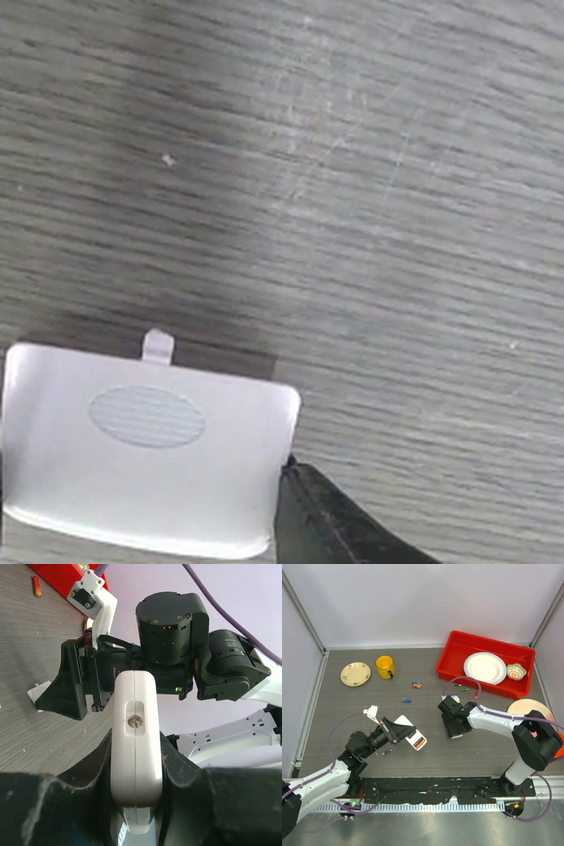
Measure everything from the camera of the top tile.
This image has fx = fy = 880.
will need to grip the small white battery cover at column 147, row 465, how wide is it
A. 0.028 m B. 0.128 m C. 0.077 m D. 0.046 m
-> D
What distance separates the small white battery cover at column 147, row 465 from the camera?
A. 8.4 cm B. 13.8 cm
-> B
